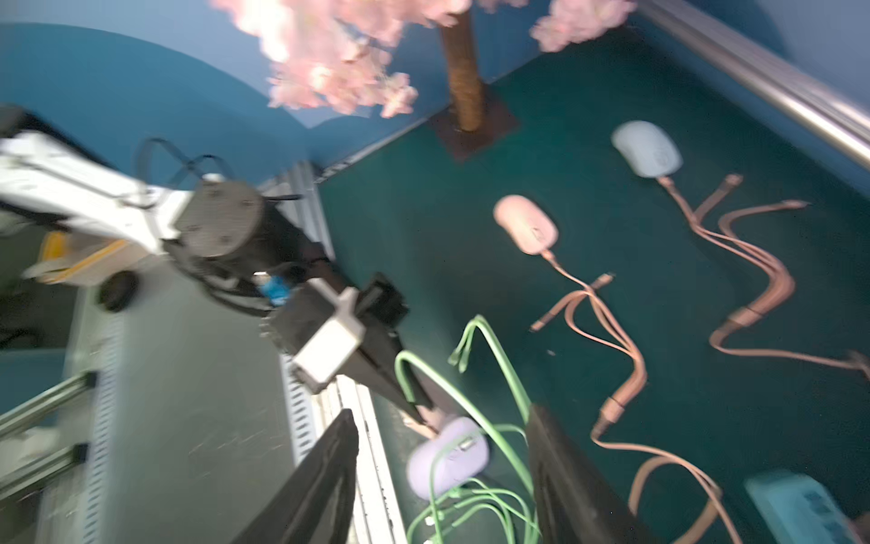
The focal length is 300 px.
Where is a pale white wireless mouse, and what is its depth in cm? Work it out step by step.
Position in the image: (650, 153)
Edge pixels: (627, 122), (667, 175)
Span in the image = √((667 − 627)² + (175 − 122)²) = 66 px
Actual span ≈ 10.5 cm
Distance from the camera = focal length × actual span ÷ span in the image = 300 × 10.5 ÷ 66 = 47.7 cm
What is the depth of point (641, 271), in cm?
43.7
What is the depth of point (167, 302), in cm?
64.1
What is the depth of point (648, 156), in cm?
47.2
